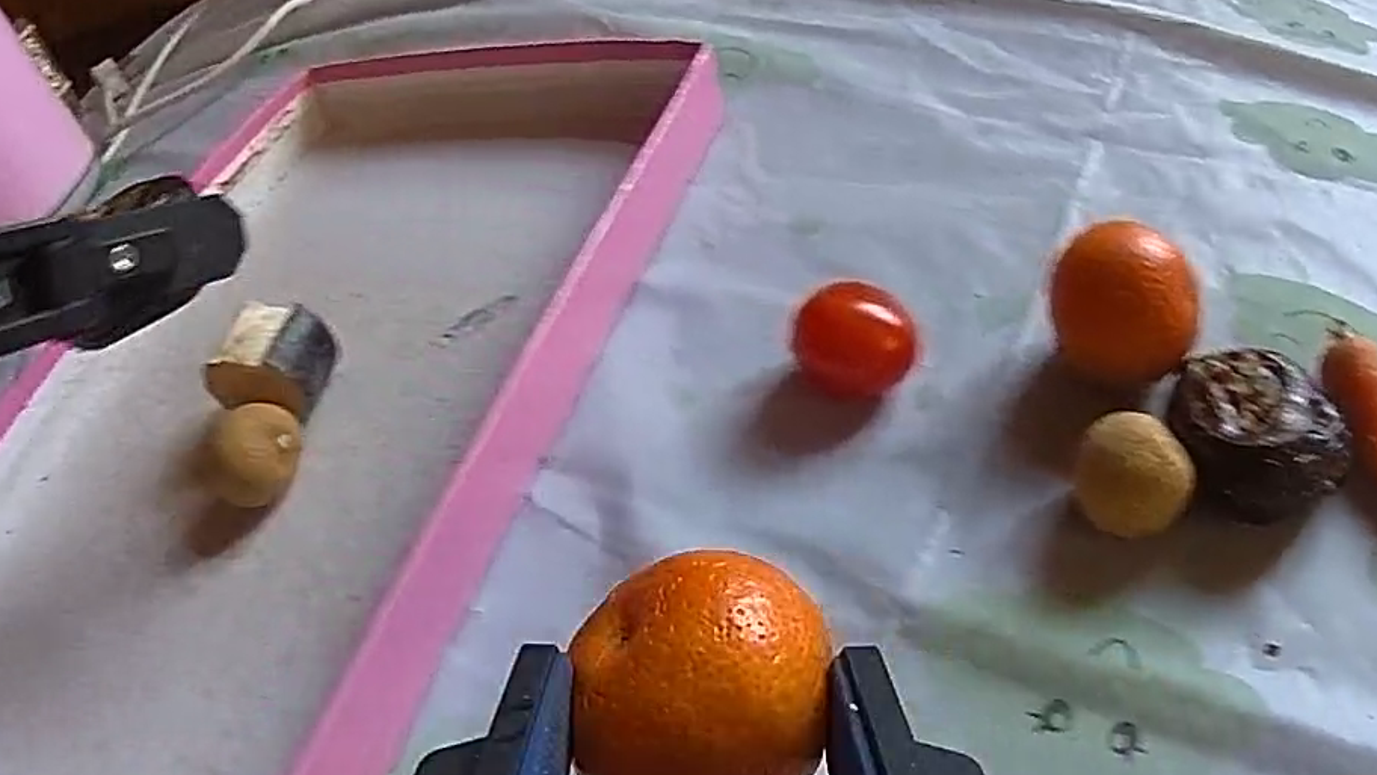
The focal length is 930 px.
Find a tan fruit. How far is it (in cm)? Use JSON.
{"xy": [1134, 479], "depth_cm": 16.7}
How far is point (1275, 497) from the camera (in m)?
0.16
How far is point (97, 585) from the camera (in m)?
0.22
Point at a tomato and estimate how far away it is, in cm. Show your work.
Pixel: (856, 343)
Opposite edges: (810, 296), (896, 383)
Apparent span = sqrt((896 - 810)^2 + (383 - 296)^2) = 122 px
Physical span: about 2.8 cm
Depth = focal length * physical span / apparent span = 930 * 2.8 / 122 = 21.3 cm
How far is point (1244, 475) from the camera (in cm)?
16.4
